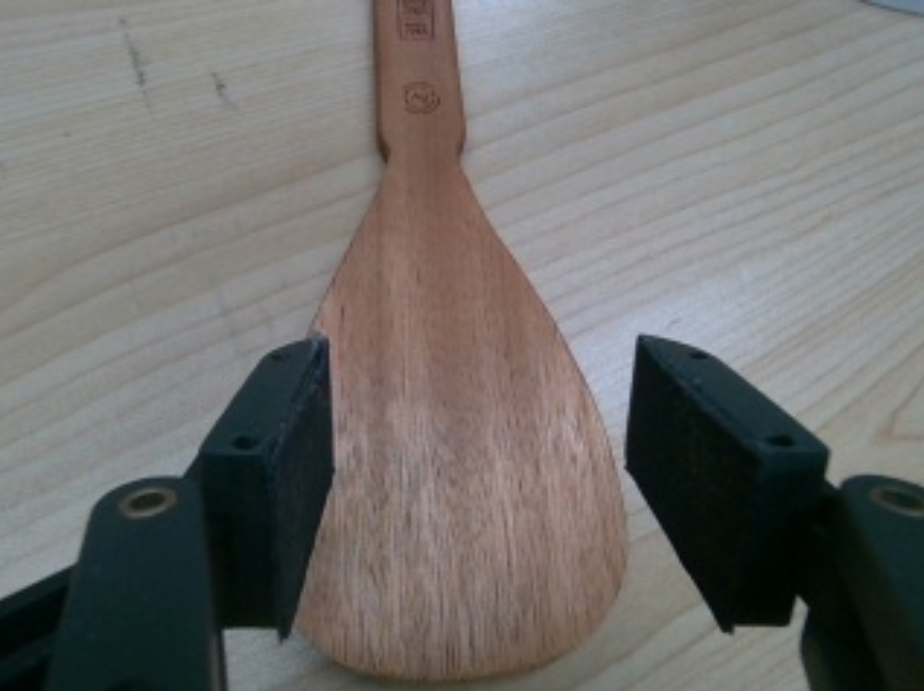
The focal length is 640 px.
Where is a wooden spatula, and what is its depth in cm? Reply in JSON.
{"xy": [464, 567], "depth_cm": 12.9}
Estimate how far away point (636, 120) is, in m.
0.193
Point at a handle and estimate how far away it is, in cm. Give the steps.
Location: (415, 30)
Endpoints: (376, 81), (458, 78)
Size in pixels = sqrt((458 - 376)^2 + (81 - 78)^2) = 82 px
Actual size ≈ 2.4 cm
Distance = focal length * actual size / size in pixels = 640 * 2.4 / 82 = 18.7 cm
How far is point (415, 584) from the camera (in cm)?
12.7
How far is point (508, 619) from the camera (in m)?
0.125
